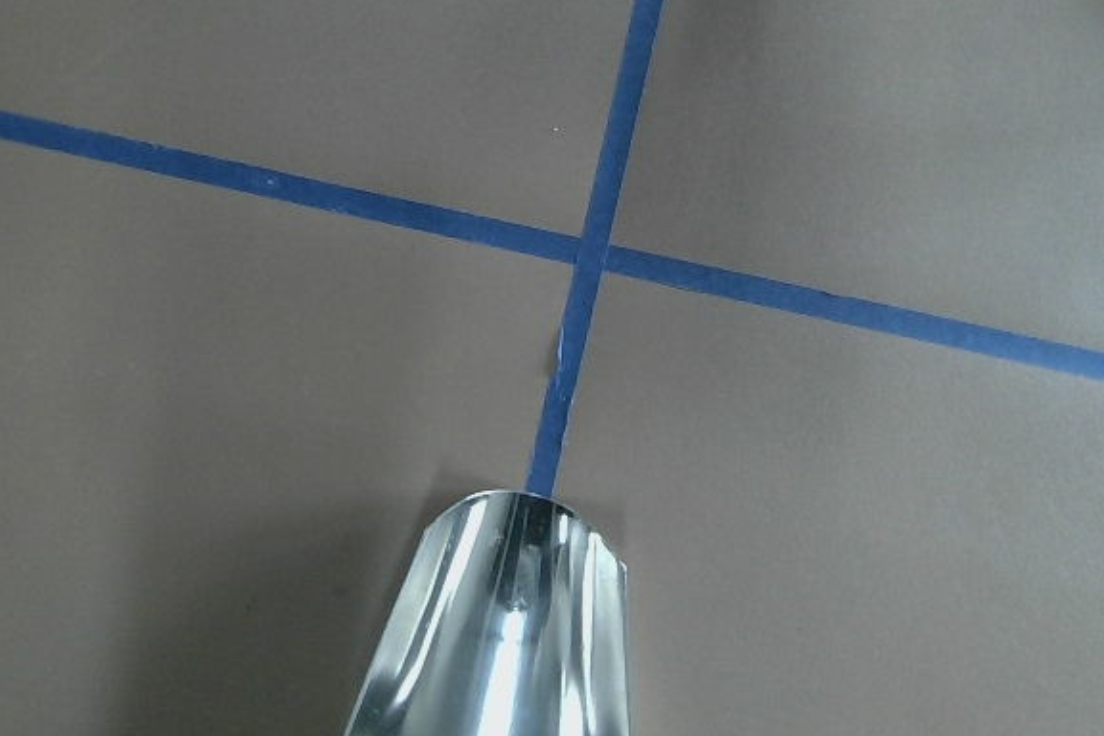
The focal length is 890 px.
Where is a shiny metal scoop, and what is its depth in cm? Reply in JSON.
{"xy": [497, 677], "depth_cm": 29.8}
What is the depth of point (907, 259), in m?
0.325
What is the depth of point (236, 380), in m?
0.320
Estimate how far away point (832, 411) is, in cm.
32.4
